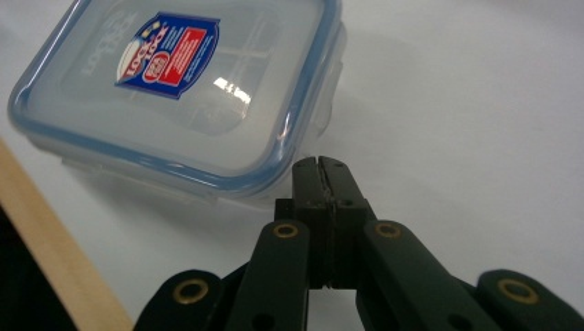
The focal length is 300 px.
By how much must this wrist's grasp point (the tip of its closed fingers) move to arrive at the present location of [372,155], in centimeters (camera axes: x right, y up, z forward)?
(2.9, 1.1, 2.9)

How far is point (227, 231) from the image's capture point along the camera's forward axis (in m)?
0.143

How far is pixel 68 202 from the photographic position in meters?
0.168

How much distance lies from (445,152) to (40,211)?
218 mm

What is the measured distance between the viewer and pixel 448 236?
0.124 metres

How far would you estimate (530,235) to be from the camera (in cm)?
11.9

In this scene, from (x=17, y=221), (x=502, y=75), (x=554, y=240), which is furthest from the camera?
(x=17, y=221)

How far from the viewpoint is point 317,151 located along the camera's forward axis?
0.489 ft

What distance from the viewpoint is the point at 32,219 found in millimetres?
169

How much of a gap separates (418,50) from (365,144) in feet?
0.196

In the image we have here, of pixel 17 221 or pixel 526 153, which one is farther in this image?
pixel 17 221

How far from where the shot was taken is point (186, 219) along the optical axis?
15.1 centimetres

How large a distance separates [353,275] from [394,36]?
13.5 centimetres

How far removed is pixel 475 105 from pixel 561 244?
0.218ft

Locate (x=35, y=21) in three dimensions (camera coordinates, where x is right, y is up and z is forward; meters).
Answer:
(-0.193, 0.108, 0.225)

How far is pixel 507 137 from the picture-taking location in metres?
0.133

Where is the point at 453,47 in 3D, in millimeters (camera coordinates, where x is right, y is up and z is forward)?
(83, 60, 153)

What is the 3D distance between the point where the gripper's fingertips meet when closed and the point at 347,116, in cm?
5.3

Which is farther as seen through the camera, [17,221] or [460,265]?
[17,221]

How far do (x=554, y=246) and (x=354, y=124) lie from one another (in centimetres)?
9.4

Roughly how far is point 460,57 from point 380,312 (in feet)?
0.454

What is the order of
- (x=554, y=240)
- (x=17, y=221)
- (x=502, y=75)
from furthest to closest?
1. (x=17, y=221)
2. (x=502, y=75)
3. (x=554, y=240)

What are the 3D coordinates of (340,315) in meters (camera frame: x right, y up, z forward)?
(0.021, -0.062, 0.124)

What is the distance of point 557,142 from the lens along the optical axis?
0.128 meters

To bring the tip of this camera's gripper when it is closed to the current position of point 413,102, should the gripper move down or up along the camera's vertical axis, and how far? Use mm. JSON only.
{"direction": "up", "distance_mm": 37}

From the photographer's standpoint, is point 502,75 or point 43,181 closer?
point 502,75

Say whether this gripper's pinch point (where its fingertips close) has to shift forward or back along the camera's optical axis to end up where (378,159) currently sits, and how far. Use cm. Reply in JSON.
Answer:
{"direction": "forward", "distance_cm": 2.8}
